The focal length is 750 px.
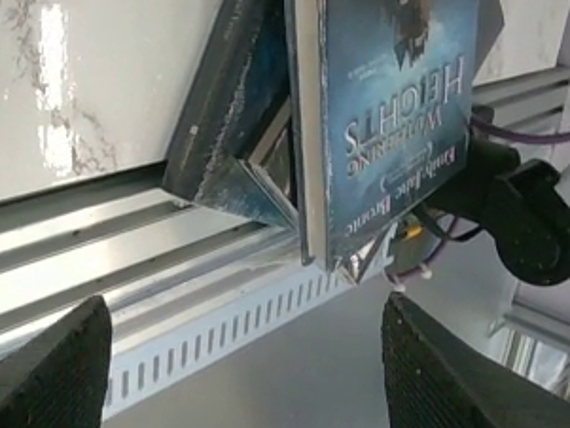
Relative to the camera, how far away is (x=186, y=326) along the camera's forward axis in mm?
424

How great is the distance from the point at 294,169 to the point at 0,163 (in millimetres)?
152

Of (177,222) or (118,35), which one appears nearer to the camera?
(118,35)

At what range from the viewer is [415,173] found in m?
0.441

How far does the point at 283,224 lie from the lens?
0.426 meters

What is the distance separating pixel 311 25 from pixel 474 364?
24.5cm

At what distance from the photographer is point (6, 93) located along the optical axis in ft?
0.950

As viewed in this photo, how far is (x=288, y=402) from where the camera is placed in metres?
0.550

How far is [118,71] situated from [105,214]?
0.068 metres

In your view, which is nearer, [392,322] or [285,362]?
[392,322]

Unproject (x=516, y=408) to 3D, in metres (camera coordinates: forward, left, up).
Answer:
(0.091, -0.028, -0.024)

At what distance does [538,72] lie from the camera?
0.743 metres

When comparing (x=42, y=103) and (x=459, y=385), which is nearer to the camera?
(x=459, y=385)

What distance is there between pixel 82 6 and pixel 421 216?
1.195 ft

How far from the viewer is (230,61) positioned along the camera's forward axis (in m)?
0.354

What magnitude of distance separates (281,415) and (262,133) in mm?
257

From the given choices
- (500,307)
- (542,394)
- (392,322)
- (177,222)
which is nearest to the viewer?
(542,394)

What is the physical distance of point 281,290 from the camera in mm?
492

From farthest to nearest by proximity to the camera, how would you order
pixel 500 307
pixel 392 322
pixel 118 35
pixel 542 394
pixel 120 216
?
1. pixel 500 307
2. pixel 120 216
3. pixel 118 35
4. pixel 392 322
5. pixel 542 394

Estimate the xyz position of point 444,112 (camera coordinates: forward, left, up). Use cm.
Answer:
(44.5, -9.4, 6.0)

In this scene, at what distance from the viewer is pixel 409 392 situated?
120mm

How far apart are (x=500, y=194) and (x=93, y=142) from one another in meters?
0.291

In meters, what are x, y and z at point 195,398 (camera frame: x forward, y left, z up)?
(0.456, 0.055, -0.114)
